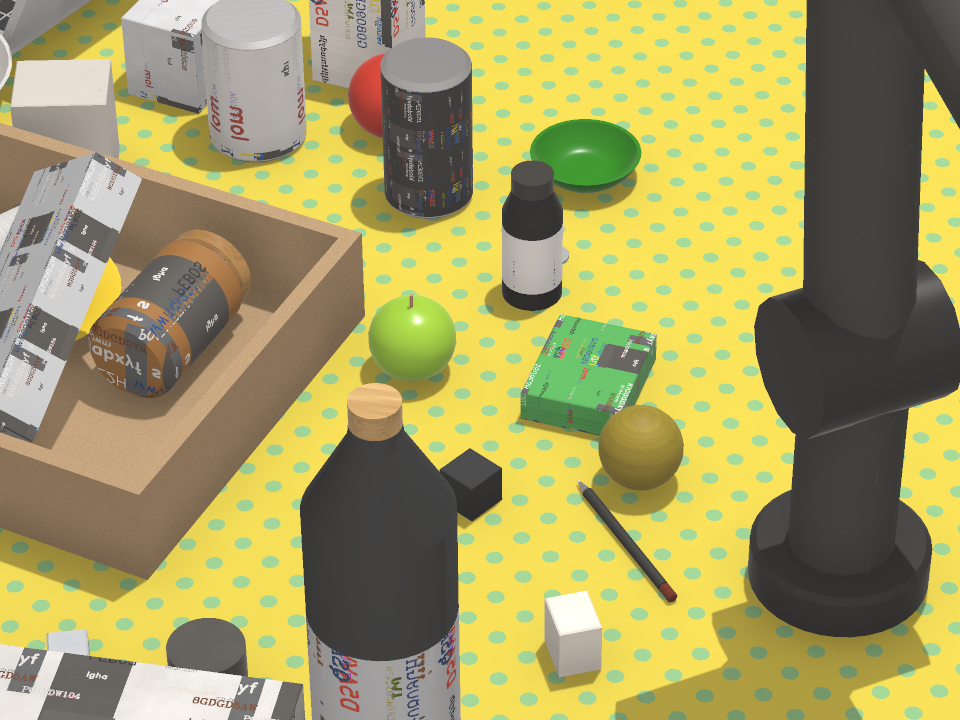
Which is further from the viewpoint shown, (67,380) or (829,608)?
(67,380)

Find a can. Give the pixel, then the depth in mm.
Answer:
(254, 78), 2390 mm

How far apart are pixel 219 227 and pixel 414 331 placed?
7.17 inches

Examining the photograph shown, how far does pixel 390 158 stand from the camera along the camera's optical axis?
236.7 centimetres

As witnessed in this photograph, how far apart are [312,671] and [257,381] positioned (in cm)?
34.4

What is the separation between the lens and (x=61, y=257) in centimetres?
213.9

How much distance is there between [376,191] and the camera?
2416 millimetres

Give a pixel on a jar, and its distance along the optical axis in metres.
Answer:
(169, 313), 2.204 metres

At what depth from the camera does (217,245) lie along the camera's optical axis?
7.414 ft

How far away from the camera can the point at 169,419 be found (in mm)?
2216

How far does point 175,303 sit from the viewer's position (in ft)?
7.254

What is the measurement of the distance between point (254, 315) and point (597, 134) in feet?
1.047

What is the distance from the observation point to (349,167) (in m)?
2.439

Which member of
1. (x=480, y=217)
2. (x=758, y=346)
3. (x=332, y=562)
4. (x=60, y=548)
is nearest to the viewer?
(x=332, y=562)

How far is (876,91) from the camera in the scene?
6.003ft

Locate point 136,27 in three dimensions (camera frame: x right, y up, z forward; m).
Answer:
(-0.262, 0.253, 2.466)

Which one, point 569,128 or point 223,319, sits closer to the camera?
point 223,319

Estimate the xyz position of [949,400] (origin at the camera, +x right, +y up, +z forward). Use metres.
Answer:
(0.323, -0.028, 2.230)

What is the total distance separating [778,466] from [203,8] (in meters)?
0.611
